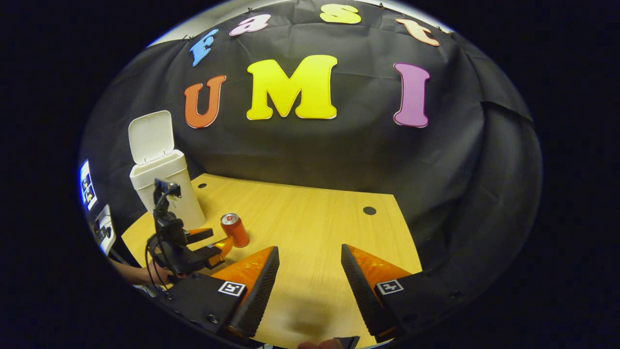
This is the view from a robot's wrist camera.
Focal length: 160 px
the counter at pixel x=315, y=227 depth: 49 centimeters
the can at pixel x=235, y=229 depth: 35 centimeters
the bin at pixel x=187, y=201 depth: 37 centimeters
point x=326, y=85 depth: 45 centimeters
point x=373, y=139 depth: 53 centimeters
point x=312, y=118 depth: 52 centimeters
